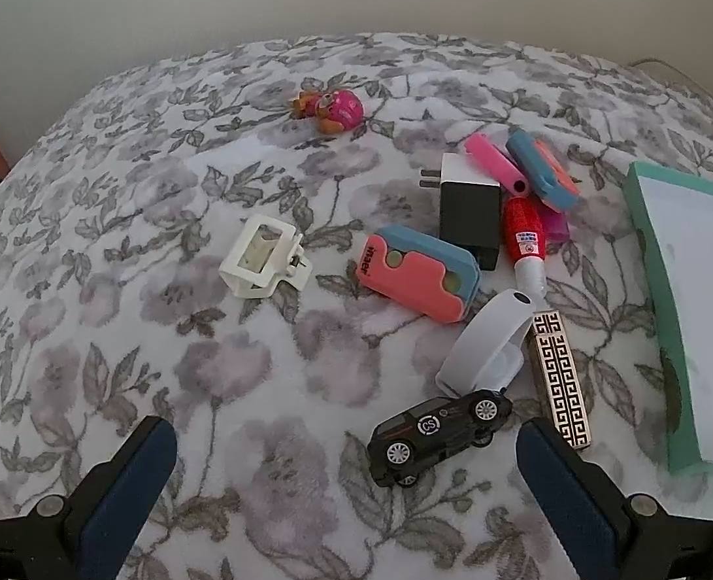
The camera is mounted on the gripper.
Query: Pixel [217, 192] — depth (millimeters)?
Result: 332 mm from the camera.
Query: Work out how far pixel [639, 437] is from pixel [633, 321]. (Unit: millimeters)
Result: Somewhere around 77 mm.
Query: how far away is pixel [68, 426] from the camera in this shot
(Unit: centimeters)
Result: The depth is 21.9 cm.
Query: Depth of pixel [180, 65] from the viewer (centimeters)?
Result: About 56.8 cm from the camera.
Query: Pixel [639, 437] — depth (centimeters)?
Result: Roughly 17.4 cm.
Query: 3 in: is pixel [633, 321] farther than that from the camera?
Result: Yes.
